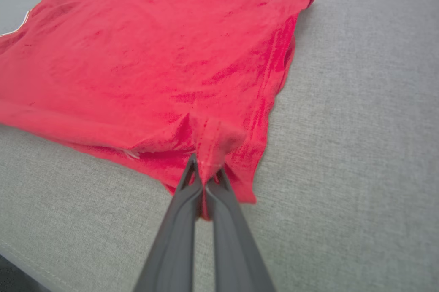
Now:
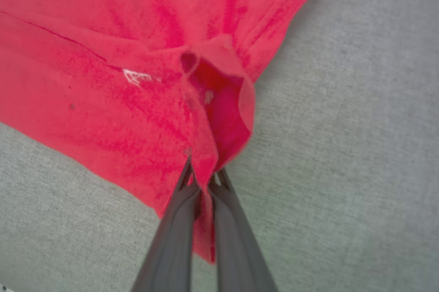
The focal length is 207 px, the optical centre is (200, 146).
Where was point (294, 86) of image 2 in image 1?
[291, 93]
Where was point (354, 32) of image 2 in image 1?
[326, 62]
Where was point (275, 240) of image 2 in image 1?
[296, 195]
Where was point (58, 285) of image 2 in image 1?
[112, 256]
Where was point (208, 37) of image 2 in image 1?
[231, 71]
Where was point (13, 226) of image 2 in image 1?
[82, 204]
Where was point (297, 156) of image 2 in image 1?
[301, 133]
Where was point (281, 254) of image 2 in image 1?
[303, 205]
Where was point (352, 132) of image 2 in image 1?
[338, 116]
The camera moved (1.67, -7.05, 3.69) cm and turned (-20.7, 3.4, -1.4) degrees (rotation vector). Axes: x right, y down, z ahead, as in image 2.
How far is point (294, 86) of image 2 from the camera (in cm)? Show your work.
In image 1: (291, 93)
Lens distortion: small
Corrected for the turn = (291, 93) rotated by (20.7, -3.4, 1.4) degrees = (294, 6)
Parallax in y = 6 - 86 = -80 px
Pixels from centre = 6 - 146 = -140 px
Depth = (focal length * move down - pixels from centre * move ahead) / parallax = (207 * (-7.05) - (-140) * 3.69) / (-80) = (-1459.35 - (-516.6)) / (-80) = -942.75 / (-80) = 11.8 cm
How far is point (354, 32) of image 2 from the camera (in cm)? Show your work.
In image 1: (326, 62)
Lens distortion: too large to triangulate
Depth ≈ 12.1 cm
